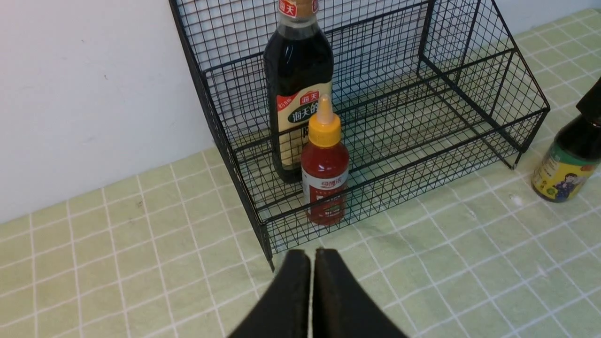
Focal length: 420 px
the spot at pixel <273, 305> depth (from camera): 8 cm
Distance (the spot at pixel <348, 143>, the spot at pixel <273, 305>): 57 cm
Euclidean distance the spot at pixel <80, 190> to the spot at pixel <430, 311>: 49 cm
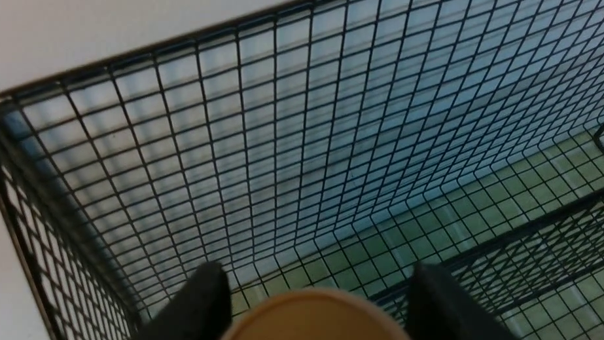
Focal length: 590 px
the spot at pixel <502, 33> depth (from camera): 27 cm
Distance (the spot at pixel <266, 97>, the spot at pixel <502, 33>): 12 cm
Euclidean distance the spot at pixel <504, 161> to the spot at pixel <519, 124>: 7 cm
